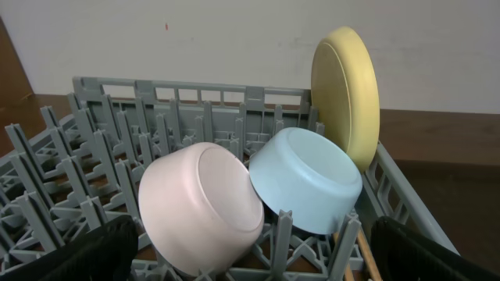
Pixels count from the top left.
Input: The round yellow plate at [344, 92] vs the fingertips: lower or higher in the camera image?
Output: higher
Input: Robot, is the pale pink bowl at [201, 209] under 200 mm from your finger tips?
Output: yes
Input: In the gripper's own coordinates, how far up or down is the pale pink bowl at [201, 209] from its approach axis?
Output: 50 mm down
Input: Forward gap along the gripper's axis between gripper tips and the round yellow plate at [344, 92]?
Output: 187 mm
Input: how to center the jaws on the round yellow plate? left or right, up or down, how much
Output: 96 mm to the right; 2 mm up
